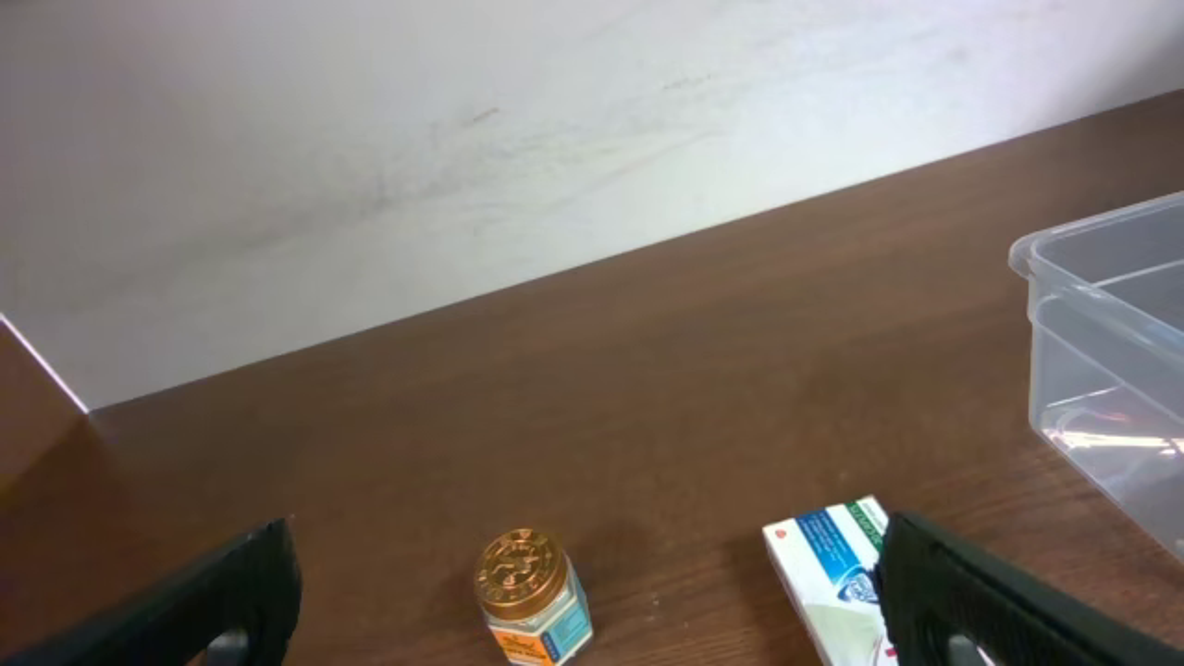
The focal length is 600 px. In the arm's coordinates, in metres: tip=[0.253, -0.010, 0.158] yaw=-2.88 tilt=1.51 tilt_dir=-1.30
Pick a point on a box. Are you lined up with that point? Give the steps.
Box: at (824, 544)
Going straight down, the gripper lands: below the picture
Gap right in the picture ≈ 0.061 m
Gap up in the picture ≈ 0.105 m
Picture right, in the arm's axes = (cos(yaw), sin(yaw)) = (cos(-2.88), sin(-2.88)) = (-0.966, -0.259)
Picture up, in the arm's axes = (-sin(yaw), cos(yaw)) = (0.259, -0.966)
Move = gap right × picture right + gap up × picture up = 0.061 × (-0.966, -0.259) + 0.105 × (0.259, -0.966) = (-0.032, -0.117) m
New position = tip + move = (0.253, -0.010) + (-0.032, -0.117) = (0.221, -0.127) m
Distance to move = √((-0.032)² + (-0.117)²) = 0.121 m
Lined up (within 0.02 m)? 0.121 ≥ 0.02, so no
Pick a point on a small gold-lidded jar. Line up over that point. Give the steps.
Small gold-lidded jar: at (531, 600)
Going straight down, the gripper lands: below the picture
Gap right in the picture ≈ -0.057 m
Gap up in the picture ≈ 0.087 m
Picture right, in the arm's axes = (cos(yaw), sin(yaw)) = (cos(-2.88), sin(-2.88)) = (-0.966, -0.259)
Picture up, in the arm's axes = (-sin(yaw), cos(yaw)) = (0.259, -0.966)
Move = gap right × picture right + gap up × picture up = -0.057 × (-0.966, -0.259) + 0.087 × (0.259, -0.966) = (0.078, -0.069) m
New position = tip + move = (0.253, -0.010) + (0.078, -0.069) = (0.331, -0.079) m
Distance to move = √(0.078² + (-0.069)²) = 0.104 m
Lined up to begin with (within 0.02 m)? 0.104 ≥ 0.02, so no
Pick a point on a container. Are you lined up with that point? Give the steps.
Container: at (1099, 265)
Going straight down, the gripper lands: below the picture
Gap right in the picture ≈ 0.213 m
Gap up in the picture ≈ 0.182 m
Picture right, in the arm's axes = (cos(yaw), sin(yaw)) = (cos(-2.88), sin(-2.88)) = (-0.966, -0.259)
Picture up, in the arm's axes = (-sin(yaw), cos(yaw)) = (0.259, -0.966)
Move = gap right × picture right + gap up × picture up = 0.213 × (-0.966, -0.259) + 0.182 × (0.259, -0.966) = (-0.159, -0.231) m
New position = tip + move = (0.253, -0.010) + (-0.159, -0.231) = (0.094, -0.241) m
Distance to move = √((-0.159)² + (-0.231)²) = 0.280 m
Lined up (within 0.02 m)? 0.280 ≥ 0.02, so no
